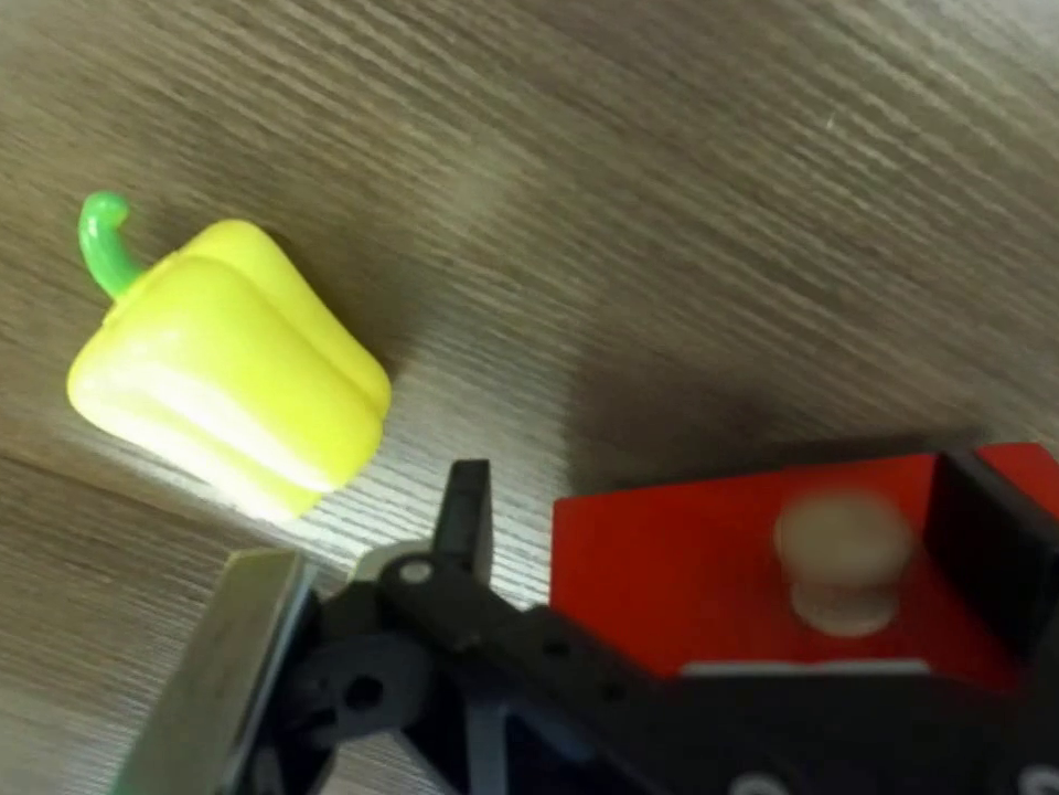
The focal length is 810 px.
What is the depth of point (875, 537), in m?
0.157
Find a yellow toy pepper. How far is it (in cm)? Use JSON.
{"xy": [235, 364], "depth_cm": 15.8}
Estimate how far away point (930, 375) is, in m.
0.197
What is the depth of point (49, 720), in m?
0.265
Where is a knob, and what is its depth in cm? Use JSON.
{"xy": [847, 558], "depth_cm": 15.4}
